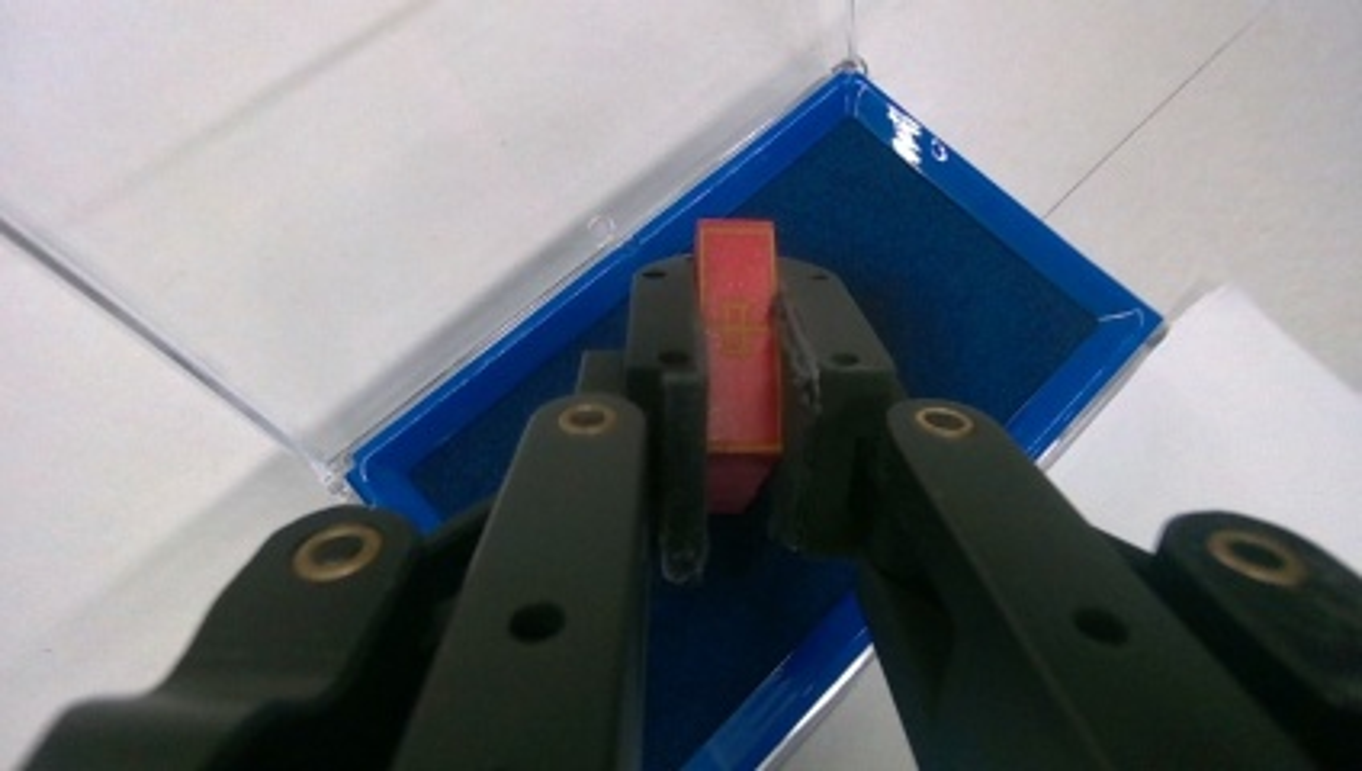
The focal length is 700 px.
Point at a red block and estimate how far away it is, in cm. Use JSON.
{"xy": [734, 242], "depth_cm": 11.0}
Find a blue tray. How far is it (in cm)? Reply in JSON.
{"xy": [1010, 329], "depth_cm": 13.3}
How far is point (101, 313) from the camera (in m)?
0.14
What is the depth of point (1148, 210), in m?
0.16
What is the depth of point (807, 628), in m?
0.11
